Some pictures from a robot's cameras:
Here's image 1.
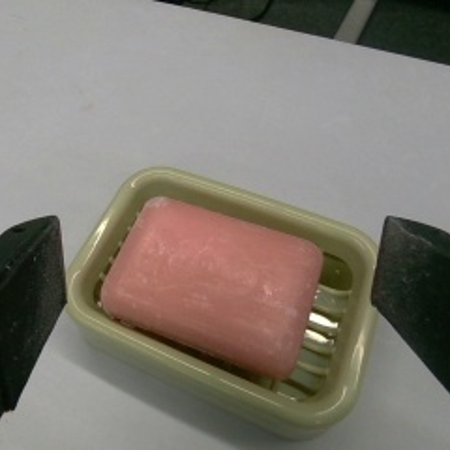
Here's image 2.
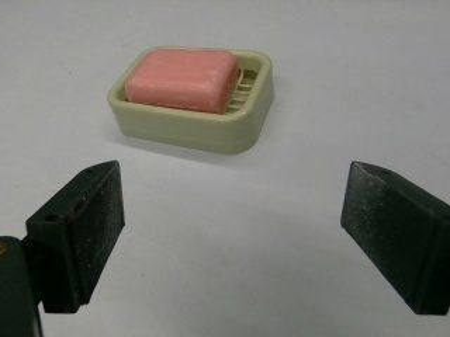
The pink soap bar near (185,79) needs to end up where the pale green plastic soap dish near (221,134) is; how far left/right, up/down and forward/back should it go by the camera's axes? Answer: 1.0 inches right, then 1.6 inches down, then 0.3 inches back.
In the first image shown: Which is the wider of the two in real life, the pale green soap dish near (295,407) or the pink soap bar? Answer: The pale green soap dish.
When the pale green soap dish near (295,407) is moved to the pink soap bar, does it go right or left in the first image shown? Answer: Left.
